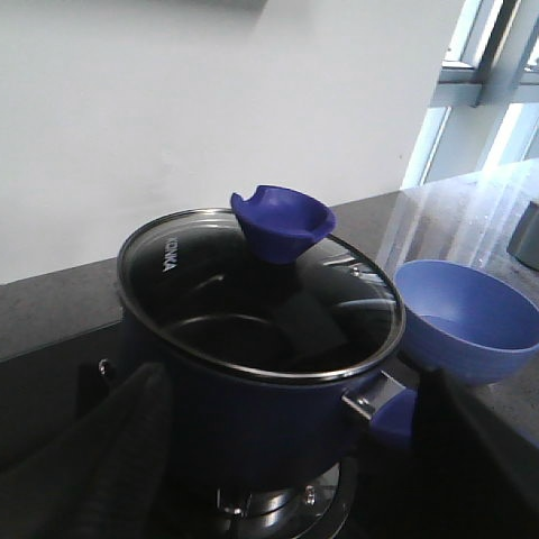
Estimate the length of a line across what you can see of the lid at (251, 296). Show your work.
Real size ≈ 15.4 cm
Endpoints: (118, 263), (400, 334)
Apparent size = √((400 - 118)² + (334 - 263)²) = 291 px
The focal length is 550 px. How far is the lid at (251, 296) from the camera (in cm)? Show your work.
Distance = focal length × real size / apparent size = 550 × 15.4 / 291 = 29.1 cm
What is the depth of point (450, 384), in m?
0.103
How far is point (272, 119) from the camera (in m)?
0.646
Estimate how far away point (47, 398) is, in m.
0.407
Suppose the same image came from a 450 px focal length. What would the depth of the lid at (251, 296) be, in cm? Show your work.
Distance = focal length × real size / apparent size = 450 × 15.4 / 291 = 23.8 cm
